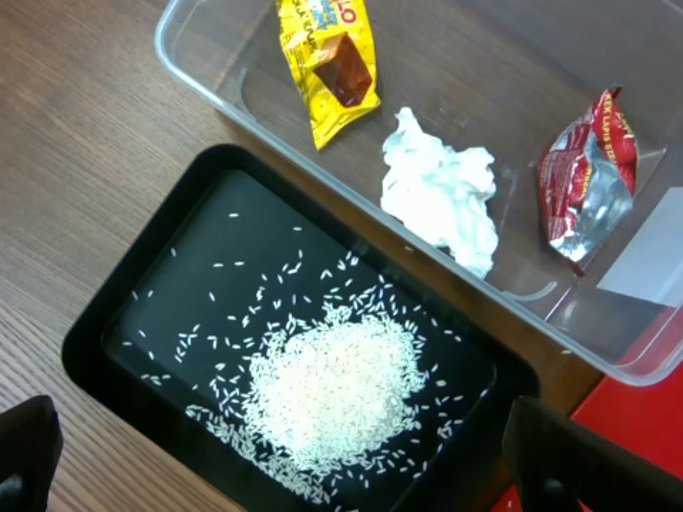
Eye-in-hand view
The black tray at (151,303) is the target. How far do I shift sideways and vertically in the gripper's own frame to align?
left: 3.9 in, down: 4.1 in
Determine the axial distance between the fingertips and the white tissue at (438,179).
approximately 8.5 in
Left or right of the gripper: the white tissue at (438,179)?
right
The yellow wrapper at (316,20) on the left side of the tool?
no
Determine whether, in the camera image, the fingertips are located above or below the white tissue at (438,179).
below
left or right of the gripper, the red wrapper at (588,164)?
right
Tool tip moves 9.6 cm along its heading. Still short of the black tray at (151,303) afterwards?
yes
